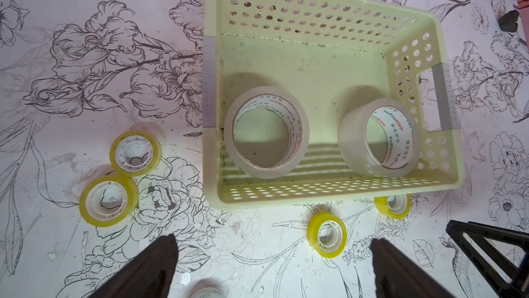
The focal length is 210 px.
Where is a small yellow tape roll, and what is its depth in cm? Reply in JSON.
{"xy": [329, 248], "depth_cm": 26.2}
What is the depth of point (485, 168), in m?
0.371
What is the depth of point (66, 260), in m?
0.204
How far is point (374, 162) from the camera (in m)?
0.252
